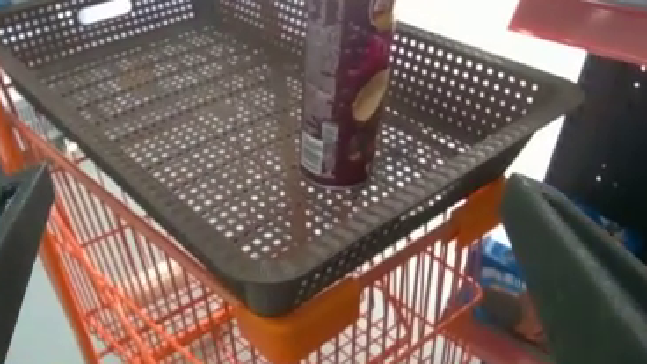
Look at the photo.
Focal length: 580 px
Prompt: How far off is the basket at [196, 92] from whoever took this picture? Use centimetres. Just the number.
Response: 63.7

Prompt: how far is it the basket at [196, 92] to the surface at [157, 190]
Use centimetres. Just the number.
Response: 29.1

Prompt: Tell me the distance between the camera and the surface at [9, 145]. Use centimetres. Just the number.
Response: 56.7

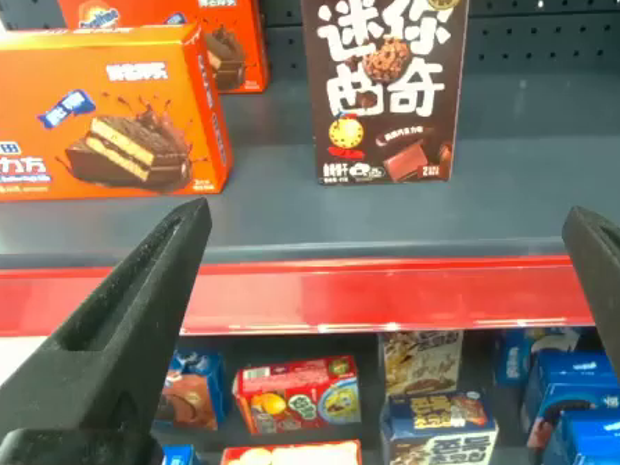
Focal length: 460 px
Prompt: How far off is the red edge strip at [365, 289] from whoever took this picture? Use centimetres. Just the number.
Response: 24.2

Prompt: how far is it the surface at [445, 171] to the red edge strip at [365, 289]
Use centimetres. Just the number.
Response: 10.0

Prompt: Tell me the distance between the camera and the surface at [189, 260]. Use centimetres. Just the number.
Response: 11.5

